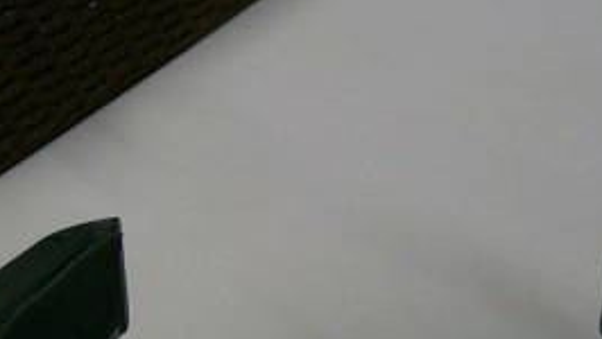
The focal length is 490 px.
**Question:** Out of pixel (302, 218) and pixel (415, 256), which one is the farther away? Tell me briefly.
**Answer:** Of pixel (302, 218) and pixel (415, 256), the one with the larger depth is pixel (302, 218).

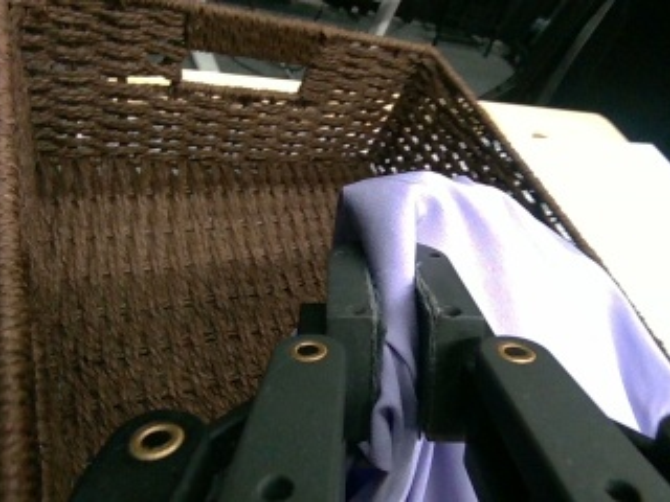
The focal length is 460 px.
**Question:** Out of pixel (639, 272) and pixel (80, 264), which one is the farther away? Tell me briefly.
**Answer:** Of pixel (639, 272) and pixel (80, 264), the one with the larger depth is pixel (639, 272).

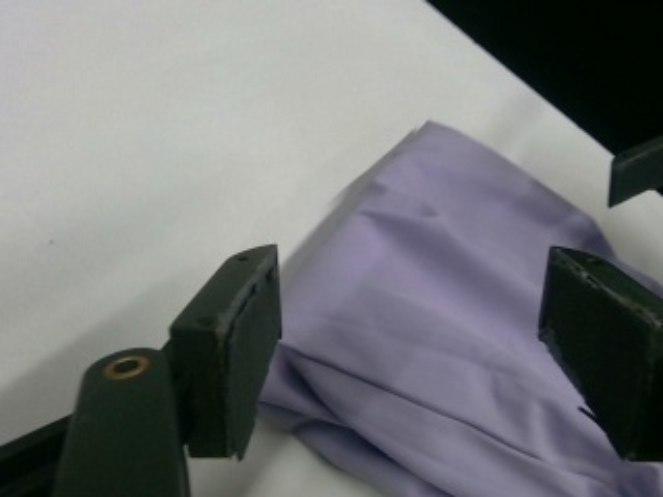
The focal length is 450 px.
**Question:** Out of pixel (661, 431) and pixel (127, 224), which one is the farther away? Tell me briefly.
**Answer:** Of pixel (661, 431) and pixel (127, 224), the one with the larger depth is pixel (127, 224).

